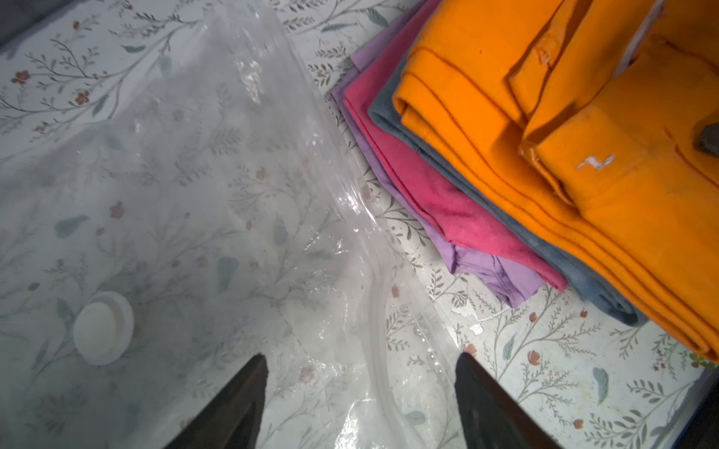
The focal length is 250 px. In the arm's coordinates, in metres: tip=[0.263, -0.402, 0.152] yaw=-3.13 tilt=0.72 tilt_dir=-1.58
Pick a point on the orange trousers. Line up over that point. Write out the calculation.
Orange trousers: pixel (615, 192)
Where the gripper would land: (356, 324)
Error right in the image ≈ 0.145 m
Error up in the image ≈ 0.076 m
Image right, in the arm's axes = (cos(yaw), sin(yaw)) = (cos(-3.13), sin(-3.13)) = (-1.000, -0.012)
Image up, in the arm's axes = (-sin(yaw), cos(yaw)) = (0.012, -1.000)
Move = error right × image right + error up × image up = 0.145 × (-1.000, -0.012) + 0.076 × (0.012, -1.000) = (-0.144, -0.078) m
Goal = tip + move = (0.263, -0.402) + (-0.144, -0.078) = (0.119, -0.480) m
Length of the move = √((-0.144)² + (-0.078)²) = 0.164 m
Lined up already (within 0.02 m)? 0.164 ≥ 0.02, so no
